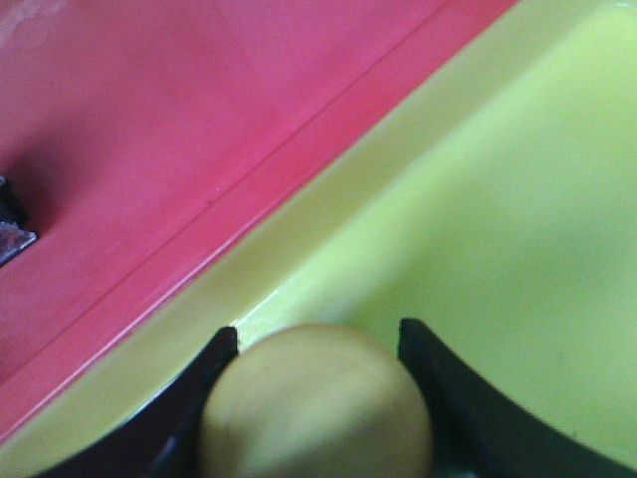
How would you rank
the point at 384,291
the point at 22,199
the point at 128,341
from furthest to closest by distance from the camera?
the point at 22,199, the point at 384,291, the point at 128,341

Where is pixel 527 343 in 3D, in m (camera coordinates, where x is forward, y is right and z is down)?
(0.153, 0.066, 0.036)

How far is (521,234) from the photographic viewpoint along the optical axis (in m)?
0.160

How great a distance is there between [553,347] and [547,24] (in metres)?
0.103

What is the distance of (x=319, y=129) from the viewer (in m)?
0.144

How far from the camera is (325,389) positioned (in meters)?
0.082

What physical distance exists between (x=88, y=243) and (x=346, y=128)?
0.344 feet

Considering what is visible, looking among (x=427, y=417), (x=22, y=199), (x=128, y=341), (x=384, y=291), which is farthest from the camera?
(x=22, y=199)

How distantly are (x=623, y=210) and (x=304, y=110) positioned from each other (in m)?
0.110

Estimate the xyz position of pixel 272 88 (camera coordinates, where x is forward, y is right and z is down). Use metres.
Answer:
(0.181, -0.016, -0.051)

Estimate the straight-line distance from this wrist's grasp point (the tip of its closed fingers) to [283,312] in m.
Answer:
0.051

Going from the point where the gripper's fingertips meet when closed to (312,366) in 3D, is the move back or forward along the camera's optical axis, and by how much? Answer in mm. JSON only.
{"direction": "back", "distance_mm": 32}

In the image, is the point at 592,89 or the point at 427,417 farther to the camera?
the point at 592,89

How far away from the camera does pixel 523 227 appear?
160 millimetres

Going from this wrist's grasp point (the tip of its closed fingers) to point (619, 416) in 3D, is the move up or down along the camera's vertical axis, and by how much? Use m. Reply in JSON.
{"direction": "down", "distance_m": 0.024}

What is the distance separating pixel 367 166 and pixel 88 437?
0.422ft

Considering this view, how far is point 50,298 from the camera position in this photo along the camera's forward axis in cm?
17.7

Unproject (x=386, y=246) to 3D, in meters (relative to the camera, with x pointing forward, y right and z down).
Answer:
(0.165, 0.024, 0.006)

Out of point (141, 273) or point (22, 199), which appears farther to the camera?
point (22, 199)

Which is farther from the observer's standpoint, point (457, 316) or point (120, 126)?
point (120, 126)

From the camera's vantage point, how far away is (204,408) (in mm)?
82

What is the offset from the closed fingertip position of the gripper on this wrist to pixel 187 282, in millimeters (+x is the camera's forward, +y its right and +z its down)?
(25, -40, -16)

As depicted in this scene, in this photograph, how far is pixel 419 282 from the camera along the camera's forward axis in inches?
6.35

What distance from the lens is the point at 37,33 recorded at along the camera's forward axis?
201 mm

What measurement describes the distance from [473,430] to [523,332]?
9.4cm

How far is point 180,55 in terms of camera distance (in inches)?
7.47

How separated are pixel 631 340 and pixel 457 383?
0.097 metres
